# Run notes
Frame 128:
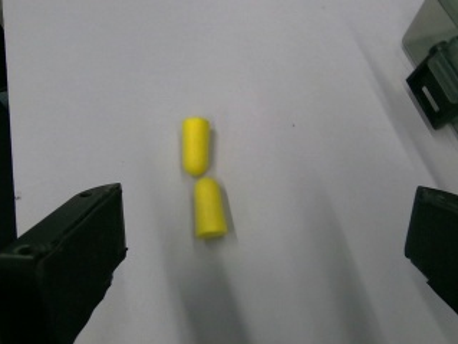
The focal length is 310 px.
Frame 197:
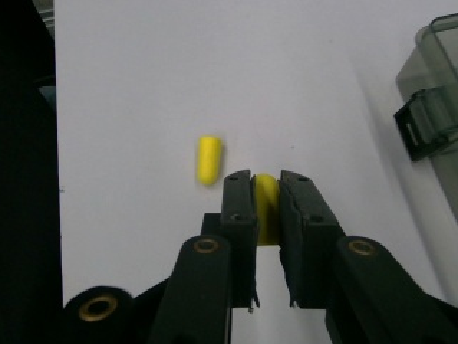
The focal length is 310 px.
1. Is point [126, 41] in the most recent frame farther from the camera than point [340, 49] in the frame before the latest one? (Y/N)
Y.
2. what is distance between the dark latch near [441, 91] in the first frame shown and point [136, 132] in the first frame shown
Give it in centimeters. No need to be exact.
13 cm.
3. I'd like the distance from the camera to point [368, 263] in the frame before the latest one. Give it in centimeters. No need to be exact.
12 cm.
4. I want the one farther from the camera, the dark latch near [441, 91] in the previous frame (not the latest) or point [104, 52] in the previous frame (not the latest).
Point [104, 52] in the previous frame (not the latest).
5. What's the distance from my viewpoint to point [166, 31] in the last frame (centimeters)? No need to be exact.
20 cm.
